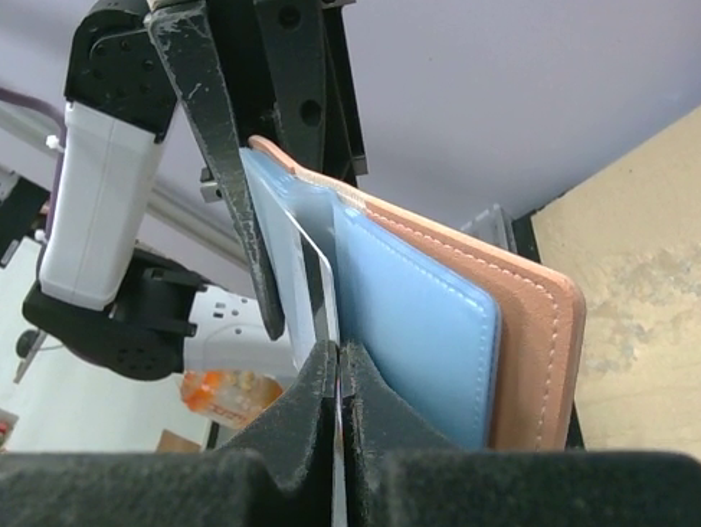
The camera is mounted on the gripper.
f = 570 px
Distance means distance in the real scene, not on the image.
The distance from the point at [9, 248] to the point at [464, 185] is 36 inches.
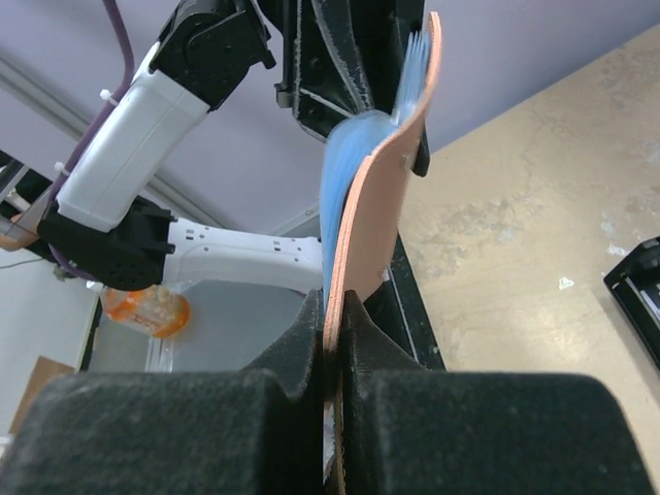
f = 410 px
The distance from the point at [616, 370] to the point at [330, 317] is 18 inches.
